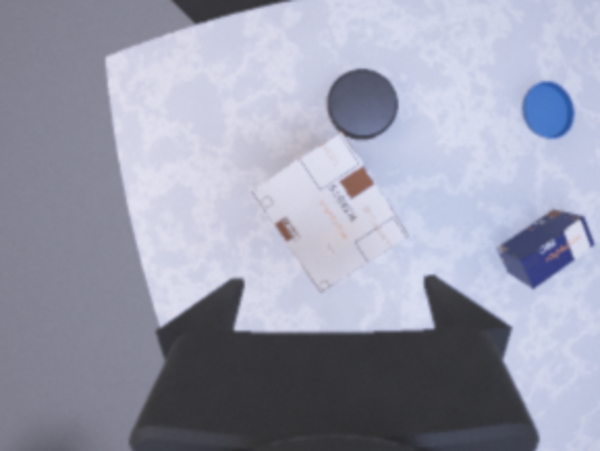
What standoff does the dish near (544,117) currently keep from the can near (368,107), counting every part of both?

17.4cm

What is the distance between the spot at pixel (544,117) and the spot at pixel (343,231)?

37.5cm

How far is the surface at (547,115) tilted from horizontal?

1 degree

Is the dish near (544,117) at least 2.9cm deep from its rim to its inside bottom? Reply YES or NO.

NO

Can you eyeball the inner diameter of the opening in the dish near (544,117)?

7.5cm

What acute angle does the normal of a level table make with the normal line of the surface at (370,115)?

0 degrees

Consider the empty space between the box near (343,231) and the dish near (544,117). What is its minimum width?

23.1cm

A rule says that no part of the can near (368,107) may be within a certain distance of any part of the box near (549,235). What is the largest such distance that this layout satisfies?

21.5cm

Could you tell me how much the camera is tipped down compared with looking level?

80 degrees

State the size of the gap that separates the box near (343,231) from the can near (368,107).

1.6cm

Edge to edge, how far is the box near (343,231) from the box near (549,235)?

17.3cm

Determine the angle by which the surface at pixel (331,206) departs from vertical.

90 degrees

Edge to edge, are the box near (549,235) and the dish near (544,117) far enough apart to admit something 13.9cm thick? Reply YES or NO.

NO

